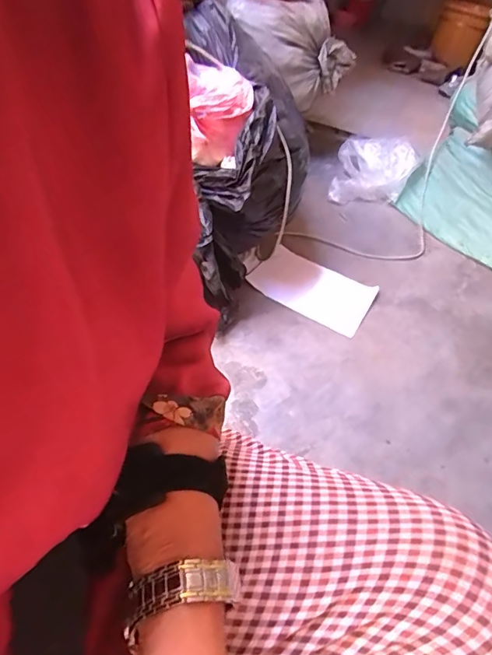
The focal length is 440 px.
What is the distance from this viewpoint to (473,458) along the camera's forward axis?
2.779 ft

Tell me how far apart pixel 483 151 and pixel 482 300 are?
508 mm

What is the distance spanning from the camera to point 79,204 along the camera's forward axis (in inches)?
6.64

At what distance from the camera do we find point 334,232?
1338 mm

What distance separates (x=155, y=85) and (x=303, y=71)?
147.7cm

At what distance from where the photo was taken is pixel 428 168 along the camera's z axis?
1.49 metres

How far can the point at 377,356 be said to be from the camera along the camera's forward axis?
97.7 cm

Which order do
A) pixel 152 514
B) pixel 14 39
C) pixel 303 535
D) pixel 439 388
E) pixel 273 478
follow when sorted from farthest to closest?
pixel 439 388, pixel 273 478, pixel 303 535, pixel 152 514, pixel 14 39

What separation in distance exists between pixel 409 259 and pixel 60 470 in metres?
1.30

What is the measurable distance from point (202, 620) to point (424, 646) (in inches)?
4.90

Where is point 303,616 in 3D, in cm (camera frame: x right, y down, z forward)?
(3.2, 16.1, 24.4)

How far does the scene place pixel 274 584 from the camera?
0.26 metres

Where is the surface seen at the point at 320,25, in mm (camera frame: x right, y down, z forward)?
(233, -949, 1381)

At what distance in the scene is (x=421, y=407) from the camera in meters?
0.91

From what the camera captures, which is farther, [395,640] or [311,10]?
[311,10]

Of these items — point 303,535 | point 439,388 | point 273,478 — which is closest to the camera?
point 303,535

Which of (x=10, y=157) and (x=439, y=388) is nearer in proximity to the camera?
(x=10, y=157)

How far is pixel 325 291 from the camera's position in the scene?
1.12m

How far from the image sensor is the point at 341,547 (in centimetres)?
26.1

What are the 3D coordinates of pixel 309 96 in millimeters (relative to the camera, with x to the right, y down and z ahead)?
(214, -779, 1486)

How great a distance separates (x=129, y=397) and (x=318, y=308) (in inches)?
36.90

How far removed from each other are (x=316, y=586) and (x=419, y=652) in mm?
60

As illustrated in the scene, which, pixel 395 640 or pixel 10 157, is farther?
pixel 395 640
